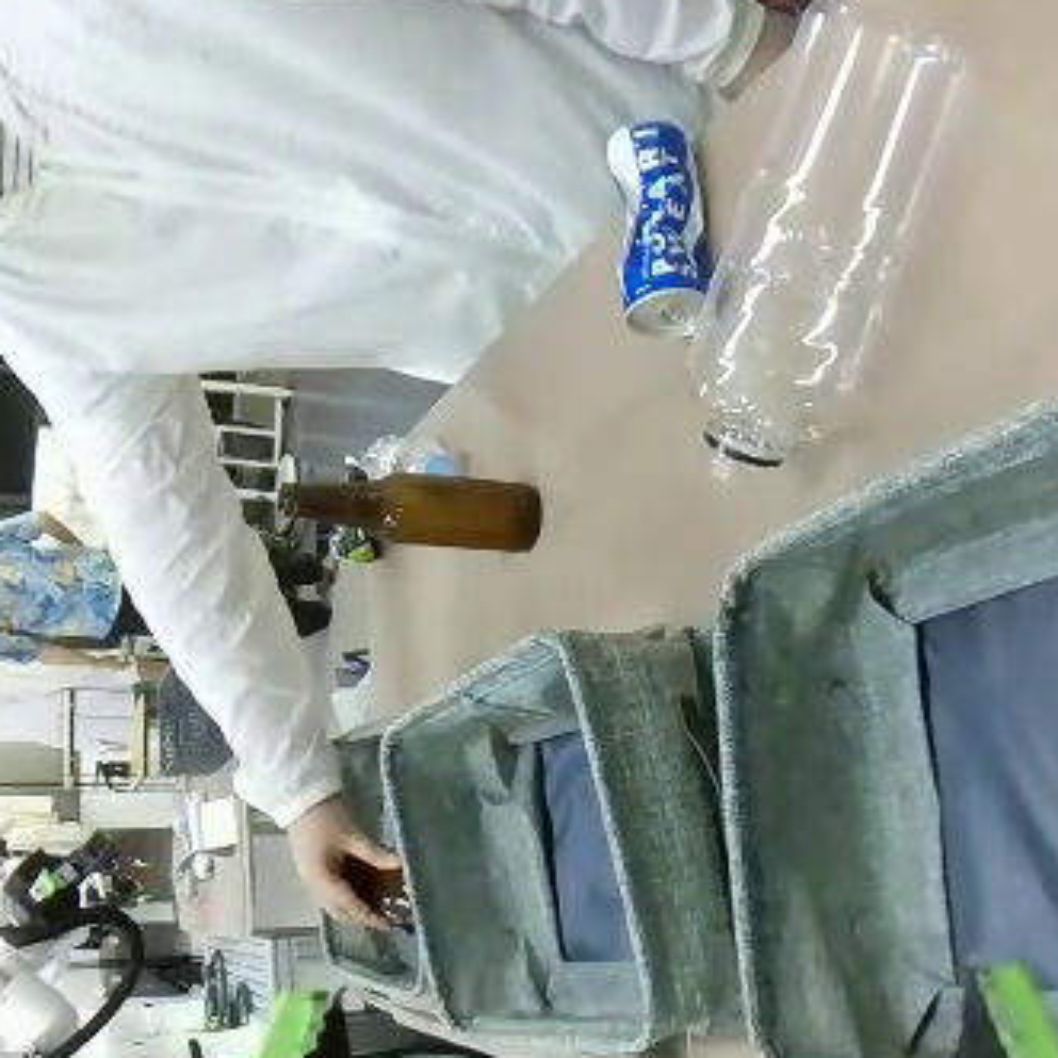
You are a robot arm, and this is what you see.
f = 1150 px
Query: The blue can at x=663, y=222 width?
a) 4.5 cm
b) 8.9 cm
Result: a
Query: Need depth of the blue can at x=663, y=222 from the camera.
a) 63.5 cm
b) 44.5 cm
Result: a
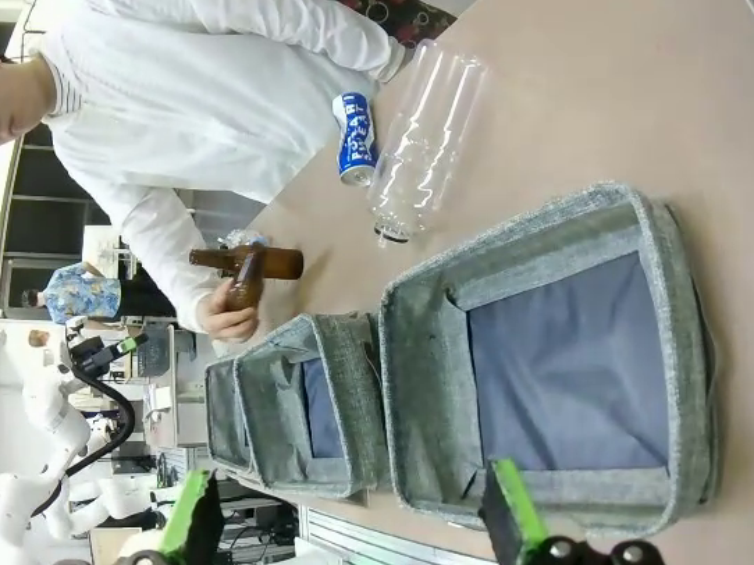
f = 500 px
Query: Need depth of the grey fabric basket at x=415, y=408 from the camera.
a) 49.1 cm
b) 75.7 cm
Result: a
